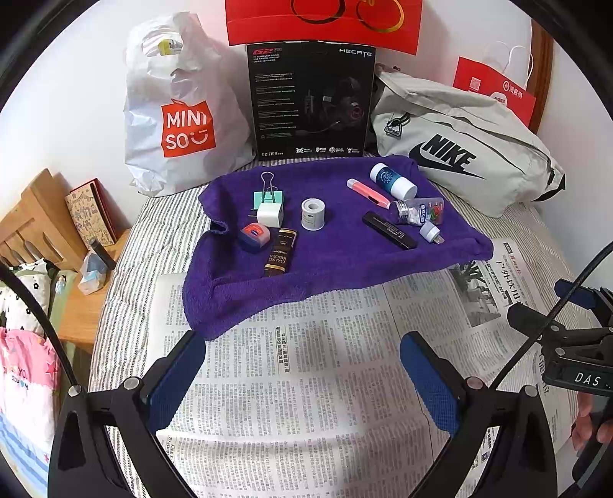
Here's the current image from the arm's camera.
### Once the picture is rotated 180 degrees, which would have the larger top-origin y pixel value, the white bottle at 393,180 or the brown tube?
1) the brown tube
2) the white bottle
2

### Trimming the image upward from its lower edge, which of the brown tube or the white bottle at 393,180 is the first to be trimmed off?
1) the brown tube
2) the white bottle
1

